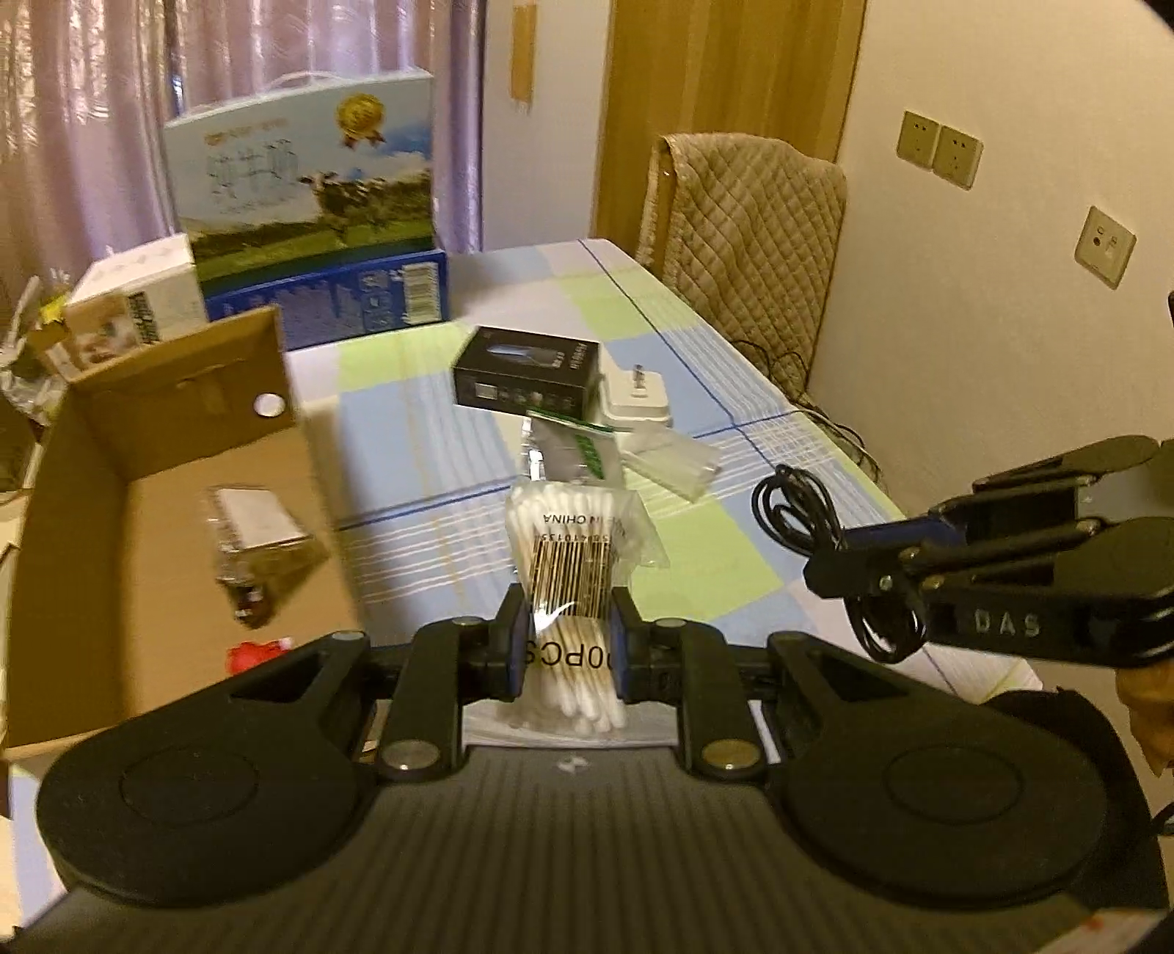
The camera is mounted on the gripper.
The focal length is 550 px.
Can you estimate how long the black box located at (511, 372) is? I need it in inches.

Maybe 5.1 in.

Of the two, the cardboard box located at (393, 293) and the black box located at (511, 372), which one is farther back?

Probably the cardboard box.

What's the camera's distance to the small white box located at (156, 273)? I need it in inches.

Somewhere near 17.2 in.

